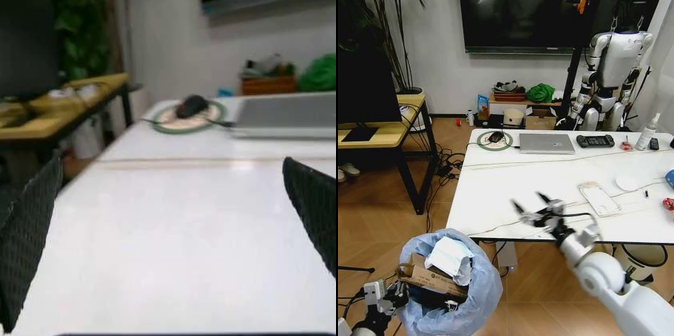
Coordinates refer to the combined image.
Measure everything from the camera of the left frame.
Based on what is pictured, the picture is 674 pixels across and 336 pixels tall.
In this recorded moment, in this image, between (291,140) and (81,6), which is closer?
(291,140)

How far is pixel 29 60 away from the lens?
42.62 inches

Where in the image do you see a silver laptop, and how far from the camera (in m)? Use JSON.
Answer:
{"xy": [319, 116], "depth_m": 0.574}

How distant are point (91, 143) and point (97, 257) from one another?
247.1 centimetres

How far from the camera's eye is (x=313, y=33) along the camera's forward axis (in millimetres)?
2124

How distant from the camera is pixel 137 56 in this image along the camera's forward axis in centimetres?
275.3

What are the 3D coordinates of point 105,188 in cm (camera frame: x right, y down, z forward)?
(-12.9, 3.1, 51.9)

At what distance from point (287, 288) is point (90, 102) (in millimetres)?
1210

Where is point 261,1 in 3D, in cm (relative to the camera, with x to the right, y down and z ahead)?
(73.3, -98.8, 207.2)

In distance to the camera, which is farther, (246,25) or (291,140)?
(246,25)

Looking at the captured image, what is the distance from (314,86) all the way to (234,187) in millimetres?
1785

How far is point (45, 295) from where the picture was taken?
1.078 ft

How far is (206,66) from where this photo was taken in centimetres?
252.1

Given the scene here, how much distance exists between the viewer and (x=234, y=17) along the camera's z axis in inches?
90.03

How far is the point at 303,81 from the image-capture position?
2025 mm

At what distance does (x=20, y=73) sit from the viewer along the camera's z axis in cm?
111.4

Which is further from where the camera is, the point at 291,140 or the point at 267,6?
the point at 267,6

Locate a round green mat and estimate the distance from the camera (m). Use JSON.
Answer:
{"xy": [181, 125], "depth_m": 0.703}

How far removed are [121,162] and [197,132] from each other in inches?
7.91
